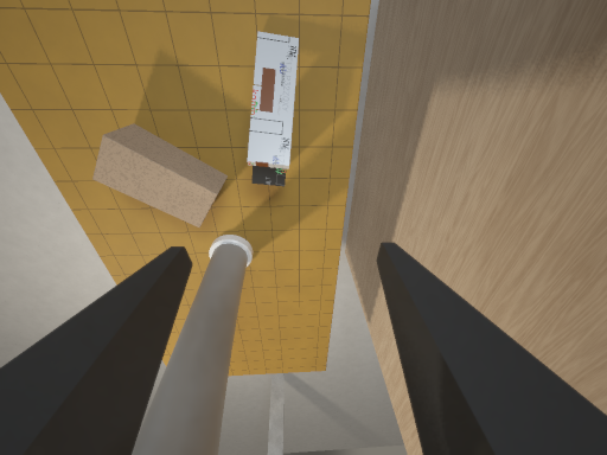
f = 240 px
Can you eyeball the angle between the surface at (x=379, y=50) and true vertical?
0°.
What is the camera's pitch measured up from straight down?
34°.
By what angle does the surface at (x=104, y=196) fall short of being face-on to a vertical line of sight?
0°.
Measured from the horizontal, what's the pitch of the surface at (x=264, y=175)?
0°.
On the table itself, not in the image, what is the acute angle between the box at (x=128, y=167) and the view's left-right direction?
34°.
